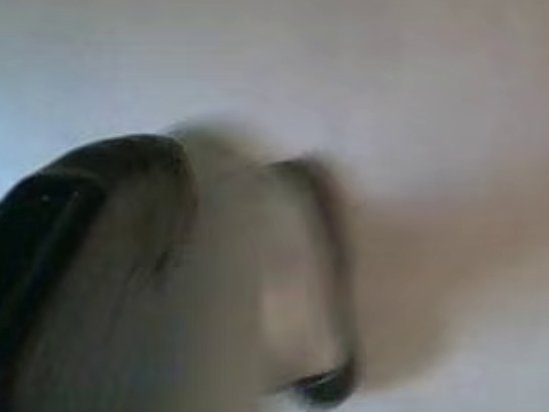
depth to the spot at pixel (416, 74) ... 0.598 metres
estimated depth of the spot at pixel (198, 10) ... 0.610 metres
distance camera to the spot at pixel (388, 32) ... 0.595 metres
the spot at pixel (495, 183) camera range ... 0.607 metres
